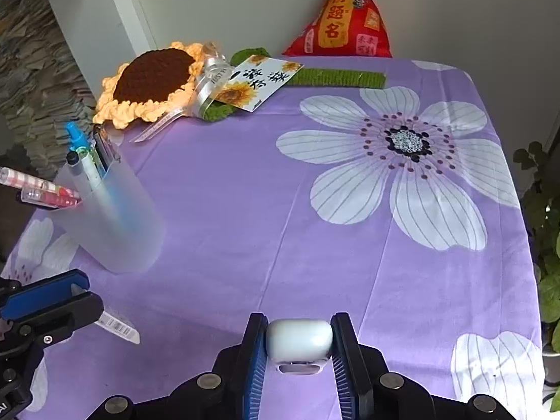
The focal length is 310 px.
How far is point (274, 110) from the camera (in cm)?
35.5
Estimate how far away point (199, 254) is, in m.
0.250
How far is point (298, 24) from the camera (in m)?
0.558
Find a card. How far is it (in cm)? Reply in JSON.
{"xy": [257, 77], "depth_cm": 35.8}
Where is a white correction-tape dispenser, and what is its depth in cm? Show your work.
Position in the image: (297, 344)
Edge pixels: (266, 346), (331, 346)
Size in pixels = 331 − 266 = 65 px
True size ≈ 2.3 cm
Depth = focal length × true size / size in pixels = 310 × 2.3 / 65 = 11.0 cm
